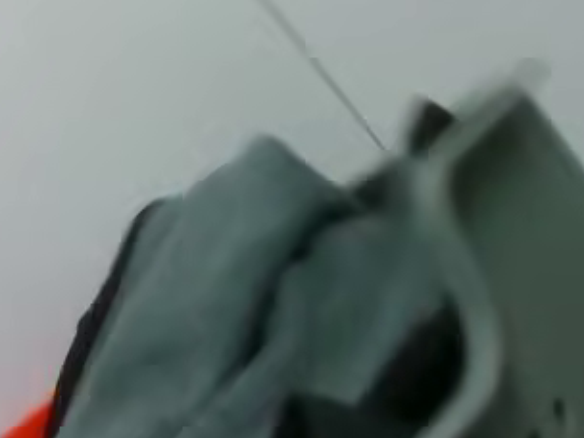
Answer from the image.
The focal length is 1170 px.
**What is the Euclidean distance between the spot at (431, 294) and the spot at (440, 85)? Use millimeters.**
371 millimetres.

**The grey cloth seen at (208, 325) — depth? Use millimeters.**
305 millimetres.

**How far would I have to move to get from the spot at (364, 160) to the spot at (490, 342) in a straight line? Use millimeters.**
340 millimetres.

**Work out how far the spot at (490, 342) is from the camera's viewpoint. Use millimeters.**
220 millimetres.

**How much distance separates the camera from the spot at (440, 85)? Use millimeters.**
593 millimetres.

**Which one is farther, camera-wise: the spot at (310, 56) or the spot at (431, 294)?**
The spot at (310, 56).

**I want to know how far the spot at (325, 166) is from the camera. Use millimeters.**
544 millimetres.

